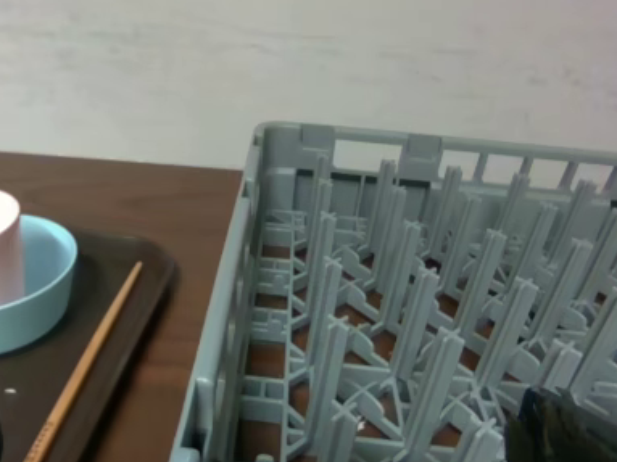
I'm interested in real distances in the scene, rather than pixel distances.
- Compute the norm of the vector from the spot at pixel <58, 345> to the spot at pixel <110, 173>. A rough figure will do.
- 286 mm.
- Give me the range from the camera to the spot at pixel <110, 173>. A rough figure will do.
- 563 mm.
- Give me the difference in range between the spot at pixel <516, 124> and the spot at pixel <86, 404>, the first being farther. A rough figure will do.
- 321 mm.
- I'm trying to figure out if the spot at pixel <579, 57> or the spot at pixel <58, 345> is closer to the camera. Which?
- The spot at pixel <58, 345>.
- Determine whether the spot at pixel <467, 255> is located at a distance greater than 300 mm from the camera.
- Yes.
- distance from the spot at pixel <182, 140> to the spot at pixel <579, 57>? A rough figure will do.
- 425 mm.
